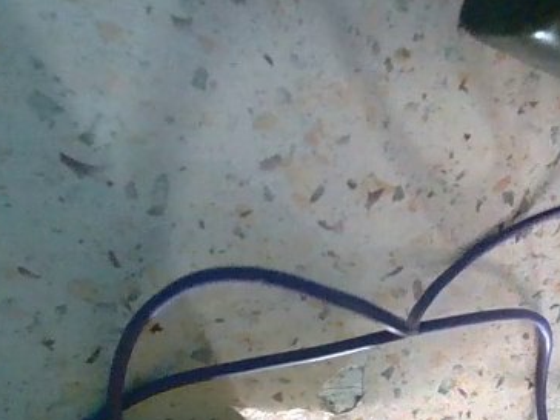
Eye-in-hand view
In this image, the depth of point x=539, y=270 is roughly 10.3 centimeters.
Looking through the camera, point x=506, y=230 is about 9.7 centimeters away.
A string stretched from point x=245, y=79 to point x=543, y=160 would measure 5.3 centimeters.
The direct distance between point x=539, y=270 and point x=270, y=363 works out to 5.2 centimeters.
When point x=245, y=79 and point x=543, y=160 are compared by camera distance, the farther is point x=543, y=160.
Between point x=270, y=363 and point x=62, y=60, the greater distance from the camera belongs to point x=270, y=363.
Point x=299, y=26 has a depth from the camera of 7.3 centimeters.
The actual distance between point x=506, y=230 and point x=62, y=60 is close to 7.1 centimeters.
